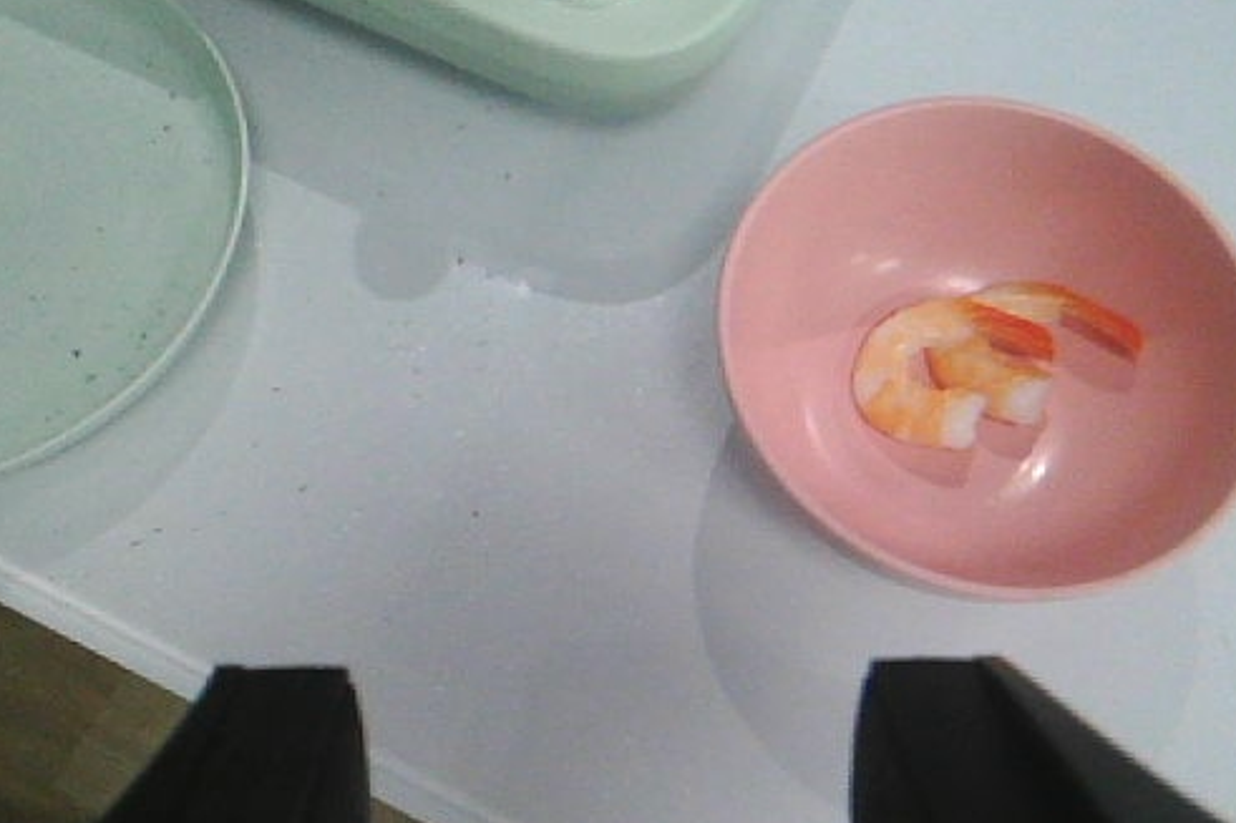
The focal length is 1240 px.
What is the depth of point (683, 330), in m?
0.365
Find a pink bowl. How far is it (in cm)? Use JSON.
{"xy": [927, 197], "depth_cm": 34.2}
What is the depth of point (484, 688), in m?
0.325
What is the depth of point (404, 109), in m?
0.391
